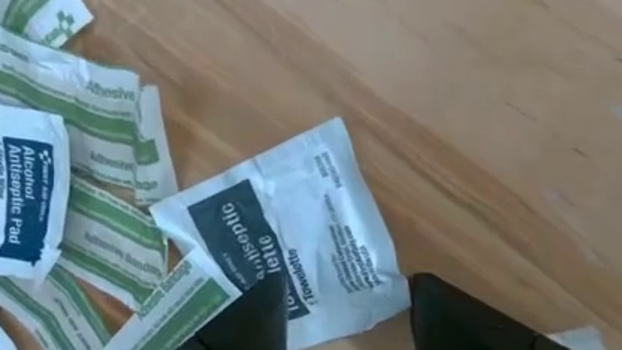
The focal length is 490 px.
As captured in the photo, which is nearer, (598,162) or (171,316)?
(598,162)

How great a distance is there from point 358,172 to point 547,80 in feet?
0.136

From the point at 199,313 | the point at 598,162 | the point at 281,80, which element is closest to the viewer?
the point at 598,162

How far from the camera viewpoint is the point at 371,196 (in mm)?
108

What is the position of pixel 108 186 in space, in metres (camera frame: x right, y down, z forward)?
(-0.056, 0.003, 0.134)

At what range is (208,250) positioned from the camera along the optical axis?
12.7 cm

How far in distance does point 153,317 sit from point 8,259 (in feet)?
0.155

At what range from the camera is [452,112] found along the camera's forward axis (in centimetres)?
9.8

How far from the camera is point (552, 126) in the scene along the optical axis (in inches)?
3.61

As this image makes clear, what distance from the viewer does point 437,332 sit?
8.6 cm

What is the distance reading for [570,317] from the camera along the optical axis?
0.097 metres

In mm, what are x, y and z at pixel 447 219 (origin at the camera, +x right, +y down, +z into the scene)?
(29, 10, 103)

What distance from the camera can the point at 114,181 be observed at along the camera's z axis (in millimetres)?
133

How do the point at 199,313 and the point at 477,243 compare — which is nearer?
the point at 477,243

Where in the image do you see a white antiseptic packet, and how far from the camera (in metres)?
(287,244), 0.118 metres

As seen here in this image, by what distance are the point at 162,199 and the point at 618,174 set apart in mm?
105

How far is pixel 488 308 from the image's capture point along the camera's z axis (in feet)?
0.273
